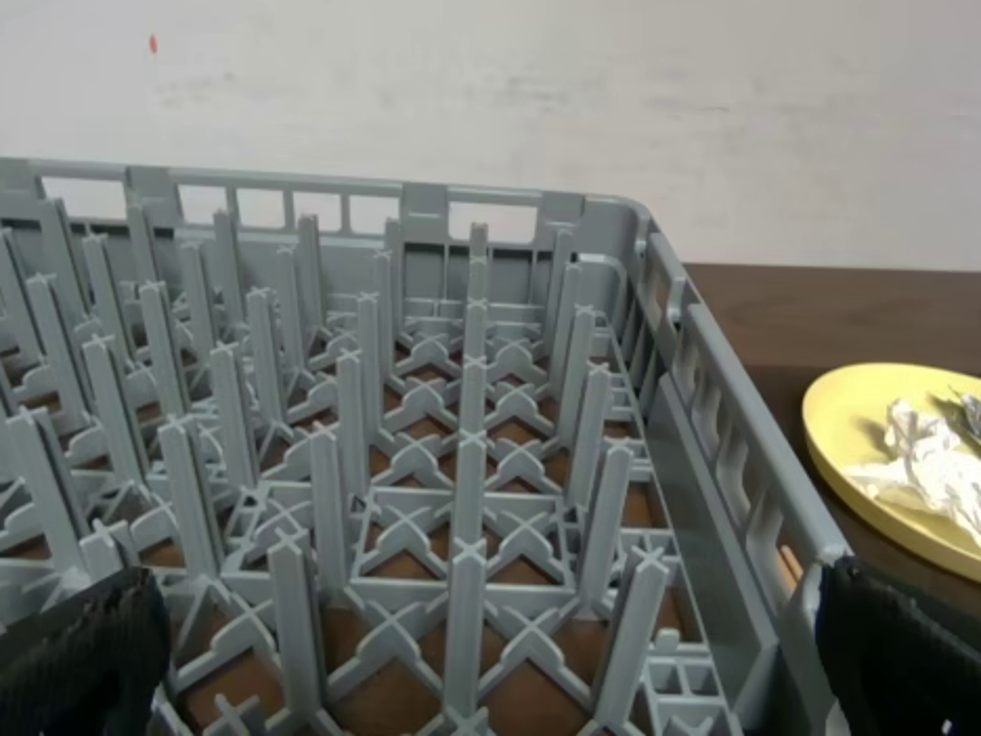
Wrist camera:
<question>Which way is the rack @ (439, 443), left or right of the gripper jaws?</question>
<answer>left</answer>
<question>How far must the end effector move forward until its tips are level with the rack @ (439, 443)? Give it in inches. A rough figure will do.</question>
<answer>roughly 9 in</answer>
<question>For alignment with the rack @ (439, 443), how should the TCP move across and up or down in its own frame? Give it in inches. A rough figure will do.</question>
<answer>1 in left / 5 in down</answer>
